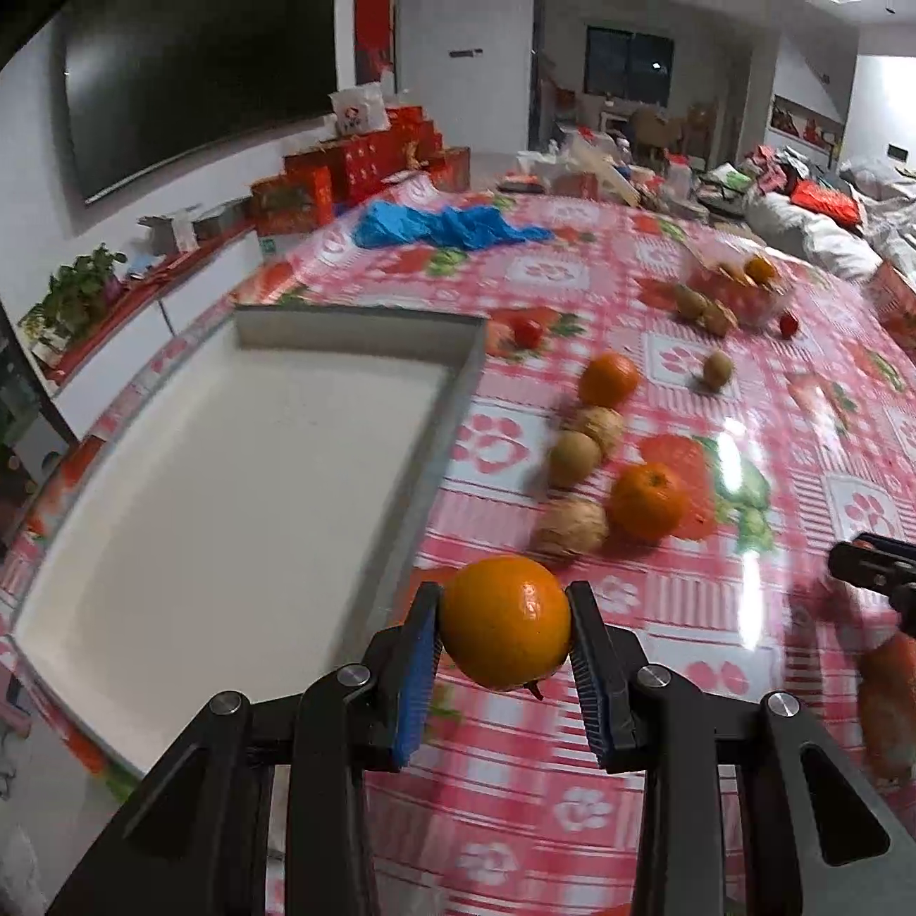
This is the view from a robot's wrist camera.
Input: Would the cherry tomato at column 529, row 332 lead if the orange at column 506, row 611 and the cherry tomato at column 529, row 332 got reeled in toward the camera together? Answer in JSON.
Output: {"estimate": "no"}
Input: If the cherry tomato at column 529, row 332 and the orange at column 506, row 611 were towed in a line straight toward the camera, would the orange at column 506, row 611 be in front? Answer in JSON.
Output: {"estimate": "yes"}
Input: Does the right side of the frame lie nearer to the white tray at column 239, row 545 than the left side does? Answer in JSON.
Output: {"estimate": "no"}
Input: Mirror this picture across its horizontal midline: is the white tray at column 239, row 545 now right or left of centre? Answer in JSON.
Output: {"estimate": "left"}
